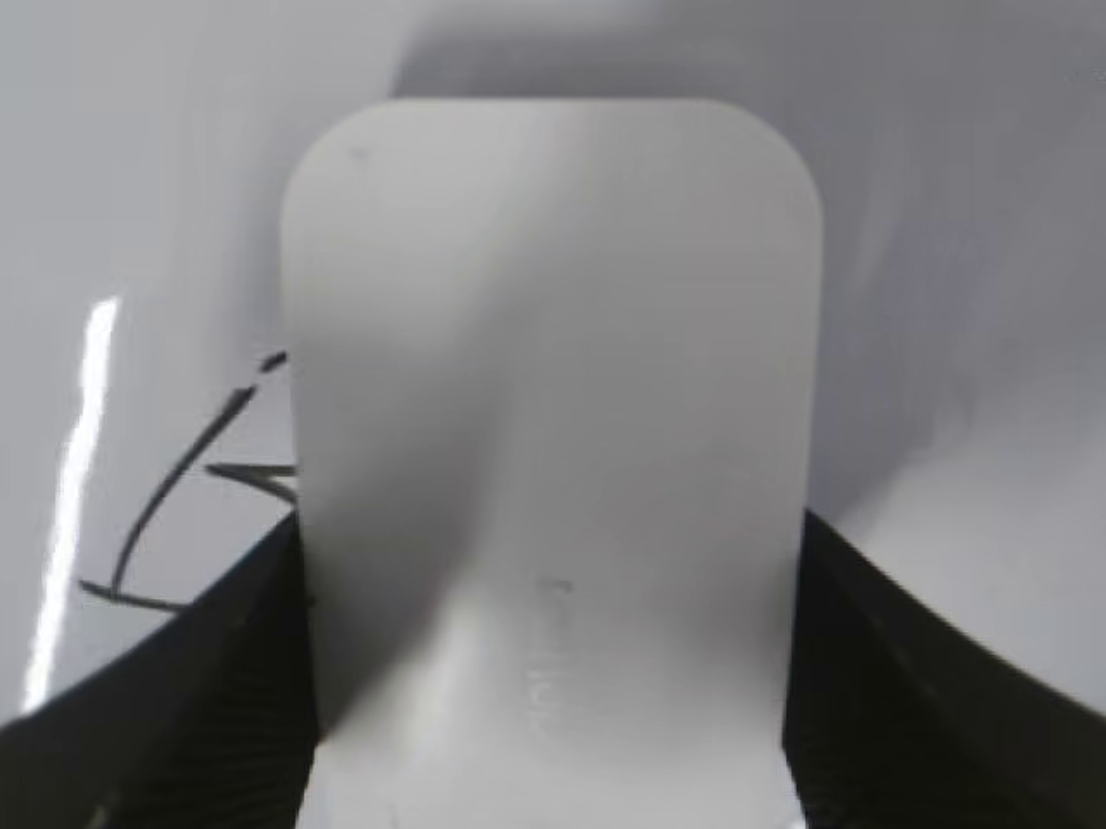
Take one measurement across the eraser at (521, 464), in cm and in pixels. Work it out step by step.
Real size ~ 6.1 cm
Edge pixels: (299, 464), (806, 464)
Size in pixels = 806 - 299 = 507 px
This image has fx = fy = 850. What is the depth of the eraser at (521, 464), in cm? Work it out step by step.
Depth = focal length * real size / size in pixels = 850 * 6.1 / 507 = 10.2 cm
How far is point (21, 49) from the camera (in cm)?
12.7
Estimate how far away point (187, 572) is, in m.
0.15
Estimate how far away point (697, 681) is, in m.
0.11
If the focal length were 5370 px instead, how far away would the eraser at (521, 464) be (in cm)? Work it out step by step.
Depth = focal length * real size / size in pixels = 5370 * 6.1 / 507 = 64.6 cm
